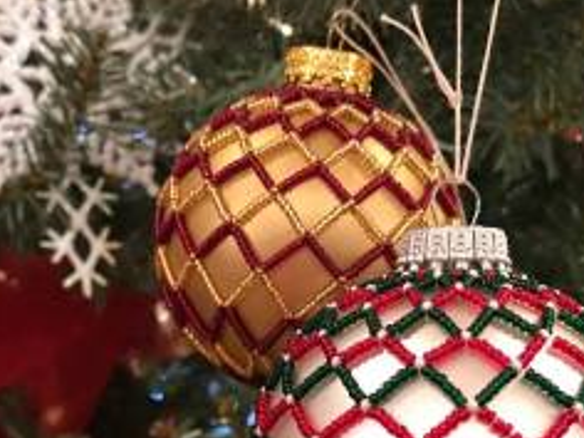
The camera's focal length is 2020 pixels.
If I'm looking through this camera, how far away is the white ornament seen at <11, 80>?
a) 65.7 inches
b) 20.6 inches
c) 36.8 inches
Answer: b
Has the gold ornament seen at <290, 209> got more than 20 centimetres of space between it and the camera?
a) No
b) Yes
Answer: b
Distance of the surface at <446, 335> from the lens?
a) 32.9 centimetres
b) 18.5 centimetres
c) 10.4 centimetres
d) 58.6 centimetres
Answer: a
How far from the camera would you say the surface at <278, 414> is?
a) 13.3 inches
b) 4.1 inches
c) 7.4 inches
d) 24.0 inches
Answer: a
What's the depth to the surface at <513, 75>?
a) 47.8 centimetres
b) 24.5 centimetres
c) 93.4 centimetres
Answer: a
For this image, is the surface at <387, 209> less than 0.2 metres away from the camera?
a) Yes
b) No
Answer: b
